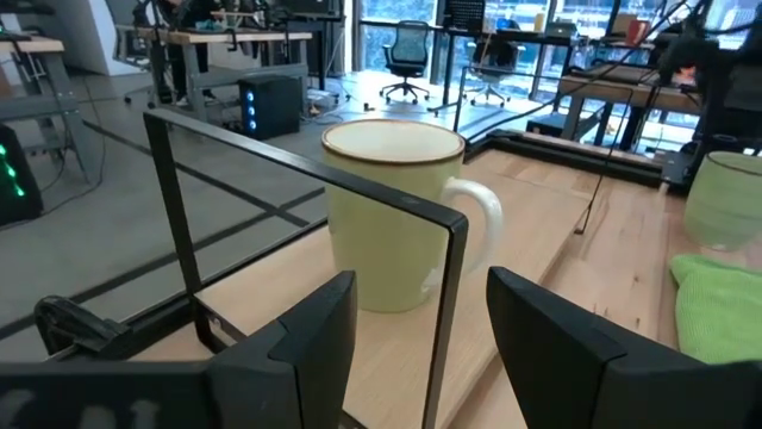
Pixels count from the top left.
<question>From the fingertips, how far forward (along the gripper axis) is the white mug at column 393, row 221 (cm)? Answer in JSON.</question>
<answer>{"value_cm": 13.0}</answer>
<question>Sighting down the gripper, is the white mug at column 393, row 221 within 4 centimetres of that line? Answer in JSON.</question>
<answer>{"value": true}</answer>
